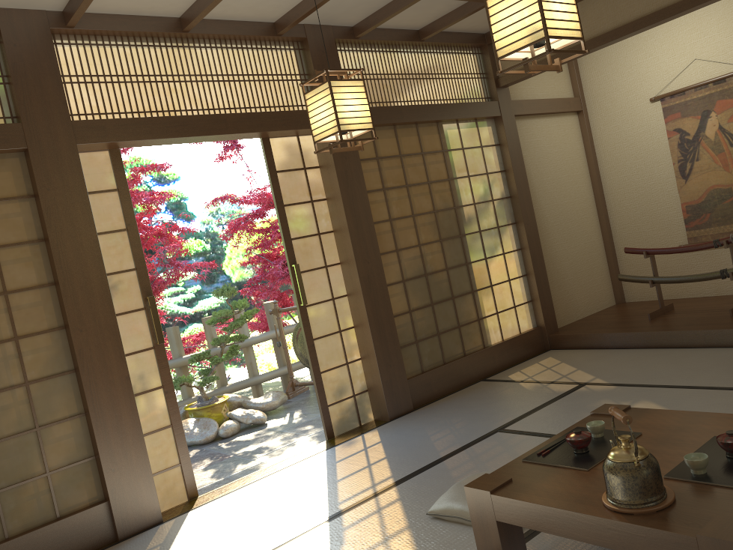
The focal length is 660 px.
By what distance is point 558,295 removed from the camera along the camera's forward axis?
21.4 ft

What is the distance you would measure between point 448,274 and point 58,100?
3248 mm

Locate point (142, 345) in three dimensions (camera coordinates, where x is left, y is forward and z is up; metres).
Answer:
(1.38, 4.08, -0.43)

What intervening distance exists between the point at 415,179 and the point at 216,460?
2789 mm

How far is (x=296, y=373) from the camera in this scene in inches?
360

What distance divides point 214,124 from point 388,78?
1.74m

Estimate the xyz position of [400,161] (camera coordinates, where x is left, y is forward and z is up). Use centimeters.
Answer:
(-28, 542, 93)

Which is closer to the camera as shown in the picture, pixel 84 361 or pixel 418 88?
pixel 84 361

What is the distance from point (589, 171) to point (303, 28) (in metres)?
3.68

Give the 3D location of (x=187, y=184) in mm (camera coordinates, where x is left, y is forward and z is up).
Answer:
(2925, 10820, 1475)

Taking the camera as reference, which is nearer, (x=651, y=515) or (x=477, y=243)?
(x=651, y=515)

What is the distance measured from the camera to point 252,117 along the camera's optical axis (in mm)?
4494

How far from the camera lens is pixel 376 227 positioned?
5197 mm

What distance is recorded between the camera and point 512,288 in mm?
6142

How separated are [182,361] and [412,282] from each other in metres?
2.79

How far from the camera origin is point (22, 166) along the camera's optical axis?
3.66 meters

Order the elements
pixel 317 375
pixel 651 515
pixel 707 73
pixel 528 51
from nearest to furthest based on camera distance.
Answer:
pixel 651 515 < pixel 528 51 < pixel 317 375 < pixel 707 73

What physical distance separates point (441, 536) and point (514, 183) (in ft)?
13.0

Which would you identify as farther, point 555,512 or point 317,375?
point 317,375

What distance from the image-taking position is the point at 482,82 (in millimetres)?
6169

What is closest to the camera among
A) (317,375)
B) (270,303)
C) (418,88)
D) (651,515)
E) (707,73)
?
(651,515)

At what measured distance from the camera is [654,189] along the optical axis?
262 inches

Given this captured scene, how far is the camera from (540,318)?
246 inches
